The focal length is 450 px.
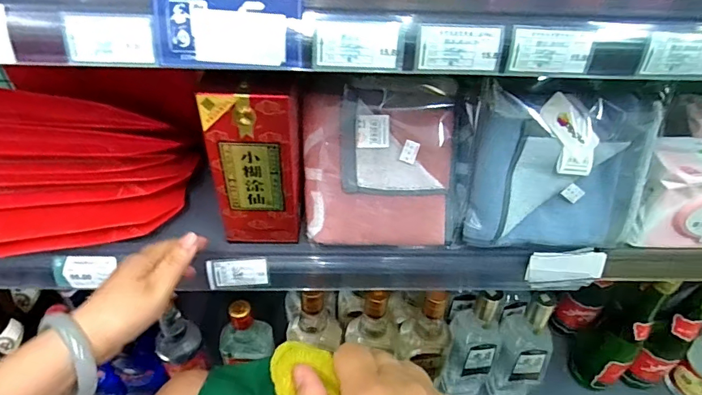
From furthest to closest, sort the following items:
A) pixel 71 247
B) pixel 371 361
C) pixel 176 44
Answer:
pixel 71 247, pixel 176 44, pixel 371 361

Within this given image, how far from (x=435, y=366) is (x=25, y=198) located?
1.930ft

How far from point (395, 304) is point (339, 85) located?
370 mm

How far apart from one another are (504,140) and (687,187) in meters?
0.20

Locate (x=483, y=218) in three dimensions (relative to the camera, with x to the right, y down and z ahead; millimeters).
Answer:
(144, 23, 493)

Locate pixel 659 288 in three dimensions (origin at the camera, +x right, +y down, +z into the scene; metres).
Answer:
(0.442, 0.131, 0.647)

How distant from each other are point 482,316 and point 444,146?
11.13 inches

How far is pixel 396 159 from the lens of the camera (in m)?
0.49

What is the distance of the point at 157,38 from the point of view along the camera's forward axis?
0.32 metres

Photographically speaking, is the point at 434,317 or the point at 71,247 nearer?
the point at 71,247

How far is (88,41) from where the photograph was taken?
321 mm

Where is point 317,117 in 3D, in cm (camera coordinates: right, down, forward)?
(-3.6, -8.6, 48.5)

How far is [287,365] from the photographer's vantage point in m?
0.26

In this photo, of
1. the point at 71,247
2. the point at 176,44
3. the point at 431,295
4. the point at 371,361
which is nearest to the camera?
the point at 371,361

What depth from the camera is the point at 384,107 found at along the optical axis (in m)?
0.48

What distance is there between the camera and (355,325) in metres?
0.67

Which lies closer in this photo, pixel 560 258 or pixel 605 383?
pixel 560 258

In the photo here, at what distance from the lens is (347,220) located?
496 millimetres

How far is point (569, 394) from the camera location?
822 millimetres

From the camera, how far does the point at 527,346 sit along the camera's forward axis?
67.9cm

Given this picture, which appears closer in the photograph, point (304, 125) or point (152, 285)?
point (152, 285)

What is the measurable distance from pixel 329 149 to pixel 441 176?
0.416 feet

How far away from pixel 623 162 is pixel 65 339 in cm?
53.4
